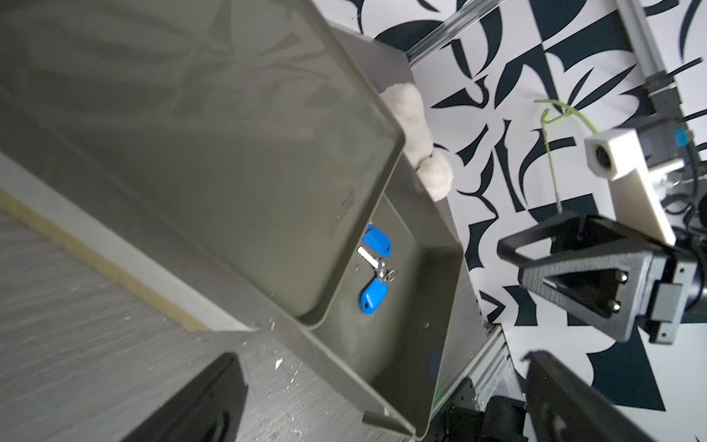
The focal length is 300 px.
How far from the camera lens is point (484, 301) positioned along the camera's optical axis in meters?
0.821

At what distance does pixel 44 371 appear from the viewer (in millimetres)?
268

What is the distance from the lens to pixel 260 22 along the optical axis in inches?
8.21

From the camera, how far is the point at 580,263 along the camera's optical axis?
0.201m

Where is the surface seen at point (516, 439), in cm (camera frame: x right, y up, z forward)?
(24.0, -29.8, 44.0)

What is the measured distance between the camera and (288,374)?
0.395m

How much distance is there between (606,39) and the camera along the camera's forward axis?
531 mm

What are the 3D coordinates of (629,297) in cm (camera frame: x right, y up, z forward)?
(18.9, -4.9, 19.2)

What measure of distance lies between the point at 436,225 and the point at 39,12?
0.333 m

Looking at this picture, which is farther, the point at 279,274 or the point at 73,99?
the point at 279,274

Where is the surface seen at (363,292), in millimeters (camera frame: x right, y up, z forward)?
(12, -67, 309)

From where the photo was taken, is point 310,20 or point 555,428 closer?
point 555,428

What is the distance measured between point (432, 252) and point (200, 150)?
301 millimetres

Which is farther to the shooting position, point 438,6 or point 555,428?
point 438,6

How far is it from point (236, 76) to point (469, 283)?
708 mm

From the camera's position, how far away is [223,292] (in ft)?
0.623

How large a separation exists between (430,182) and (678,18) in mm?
507

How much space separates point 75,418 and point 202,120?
0.264 meters

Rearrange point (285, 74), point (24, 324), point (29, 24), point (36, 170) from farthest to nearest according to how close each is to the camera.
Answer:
point (24, 324)
point (285, 74)
point (36, 170)
point (29, 24)

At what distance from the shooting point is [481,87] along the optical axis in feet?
2.384

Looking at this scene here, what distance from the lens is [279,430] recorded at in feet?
1.231

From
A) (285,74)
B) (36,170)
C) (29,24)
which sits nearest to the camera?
(29,24)

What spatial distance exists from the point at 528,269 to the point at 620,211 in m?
0.092
